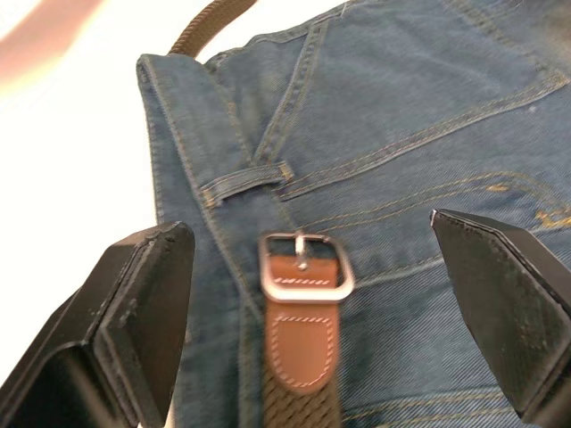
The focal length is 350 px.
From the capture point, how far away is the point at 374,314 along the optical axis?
160mm

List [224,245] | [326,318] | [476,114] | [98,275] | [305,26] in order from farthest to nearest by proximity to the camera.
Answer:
[305,26] → [476,114] → [224,245] → [326,318] → [98,275]

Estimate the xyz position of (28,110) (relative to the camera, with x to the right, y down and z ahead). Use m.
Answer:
(-0.199, -0.079, 0.268)

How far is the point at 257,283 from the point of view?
6.55 inches

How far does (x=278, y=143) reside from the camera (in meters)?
0.215

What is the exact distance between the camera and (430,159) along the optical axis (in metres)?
0.204

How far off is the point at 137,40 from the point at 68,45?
0.066 meters

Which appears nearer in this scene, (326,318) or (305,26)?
(326,318)

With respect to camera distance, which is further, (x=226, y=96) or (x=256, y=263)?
(x=226, y=96)

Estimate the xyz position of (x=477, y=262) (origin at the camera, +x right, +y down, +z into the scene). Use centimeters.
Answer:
(4.5, 1.2, 8.1)

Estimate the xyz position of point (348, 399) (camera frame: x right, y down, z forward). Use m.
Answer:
(0.027, 0.078, 0.145)

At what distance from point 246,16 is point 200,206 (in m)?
0.193

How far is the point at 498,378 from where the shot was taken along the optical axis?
7.5cm

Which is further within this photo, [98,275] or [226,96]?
[226,96]

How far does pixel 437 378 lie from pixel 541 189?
120 millimetres

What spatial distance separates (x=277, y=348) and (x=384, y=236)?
0.078 m

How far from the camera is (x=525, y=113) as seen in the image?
216 millimetres

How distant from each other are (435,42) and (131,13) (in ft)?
0.874

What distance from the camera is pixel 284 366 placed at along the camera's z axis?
5.62 inches

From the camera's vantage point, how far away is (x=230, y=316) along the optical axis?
0.162m

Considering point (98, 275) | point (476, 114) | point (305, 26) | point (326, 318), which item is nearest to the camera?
point (98, 275)

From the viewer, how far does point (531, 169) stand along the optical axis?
0.195 metres

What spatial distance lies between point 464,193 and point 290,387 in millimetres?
135
